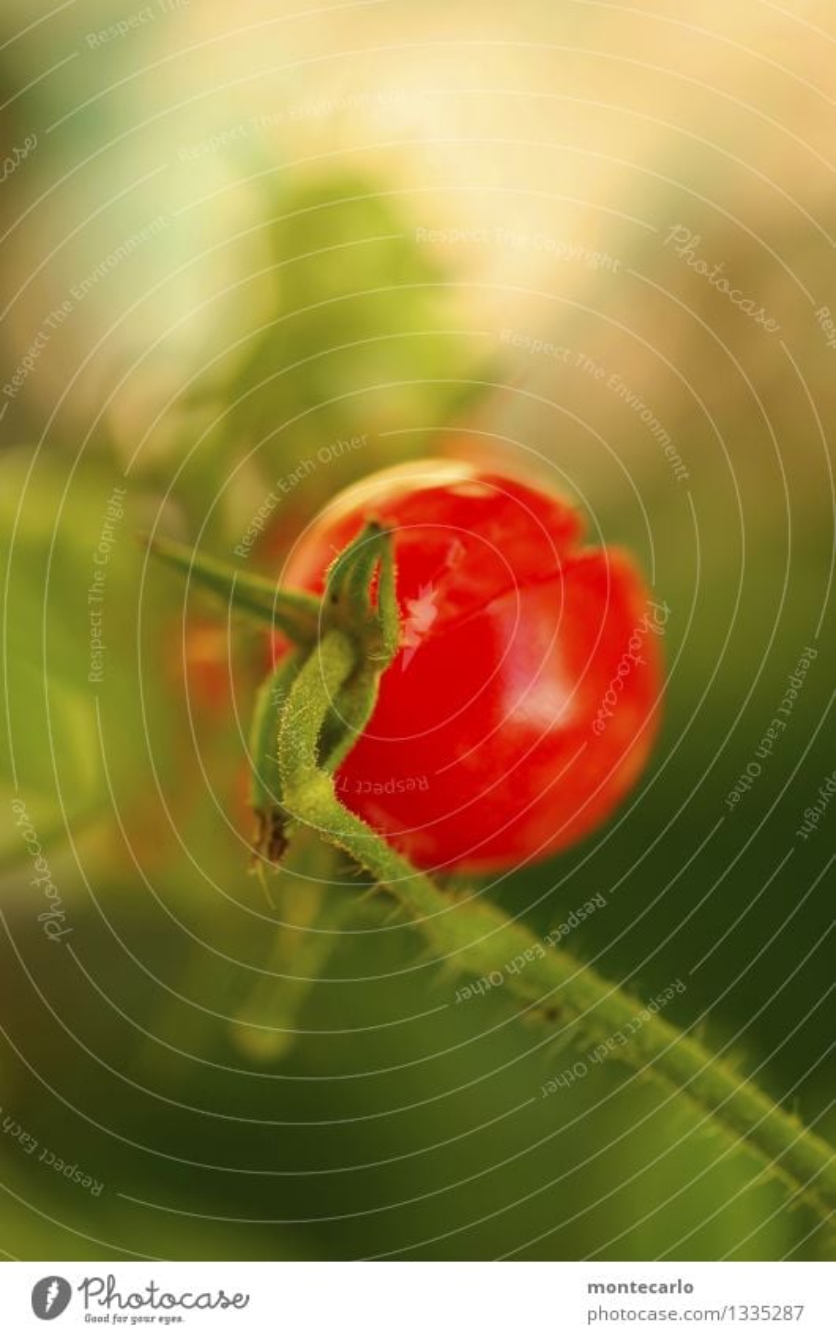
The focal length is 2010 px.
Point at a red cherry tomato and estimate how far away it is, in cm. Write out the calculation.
Position in the image: (492, 669)
Edges: (455, 464), (530, 858)
Apparent size = sqrt((530 - 455)^2 + (858 - 464)^2) = 401 px
Real size ≈ 2.4 cm
Depth = focal length * real size / apparent size = 2010 * 2.4 / 401 = 12.0 cm
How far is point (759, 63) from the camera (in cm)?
15.3
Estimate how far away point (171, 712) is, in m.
0.150
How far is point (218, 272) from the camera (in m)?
0.149
